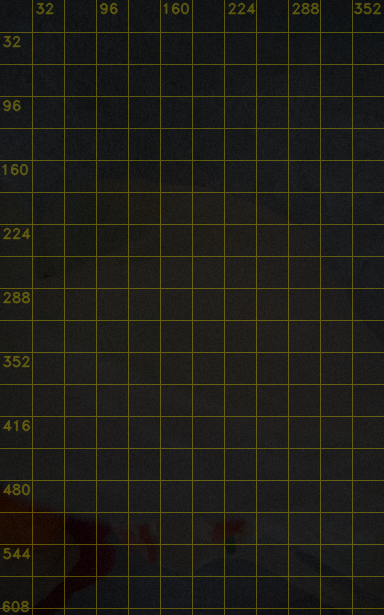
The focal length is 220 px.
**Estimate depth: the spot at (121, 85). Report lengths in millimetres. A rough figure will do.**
142 millimetres

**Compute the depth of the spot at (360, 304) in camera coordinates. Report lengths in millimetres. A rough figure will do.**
235 millimetres

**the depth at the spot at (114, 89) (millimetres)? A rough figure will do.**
142 millimetres

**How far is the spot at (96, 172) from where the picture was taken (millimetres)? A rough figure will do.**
155 millimetres

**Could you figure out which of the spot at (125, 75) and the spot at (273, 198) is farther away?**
the spot at (273, 198)

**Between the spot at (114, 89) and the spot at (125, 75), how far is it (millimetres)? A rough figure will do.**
11 millimetres

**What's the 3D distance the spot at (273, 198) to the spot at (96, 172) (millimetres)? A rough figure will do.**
133 millimetres

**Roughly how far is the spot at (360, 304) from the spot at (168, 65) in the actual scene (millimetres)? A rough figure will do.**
265 millimetres

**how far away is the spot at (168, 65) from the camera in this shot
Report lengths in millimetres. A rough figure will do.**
144 millimetres

